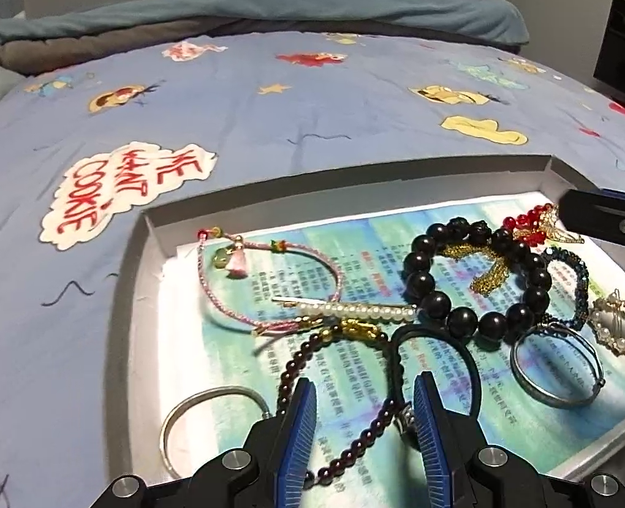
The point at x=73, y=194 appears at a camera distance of 0.274 m.
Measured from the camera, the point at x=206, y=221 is 0.212 m away.
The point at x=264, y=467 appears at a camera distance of 0.076 m.
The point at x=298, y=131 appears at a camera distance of 0.354 m.
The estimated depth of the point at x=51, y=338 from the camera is 0.165 m.
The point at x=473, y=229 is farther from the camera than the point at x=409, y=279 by 0.029 m.
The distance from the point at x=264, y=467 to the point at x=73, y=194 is 0.296 m.
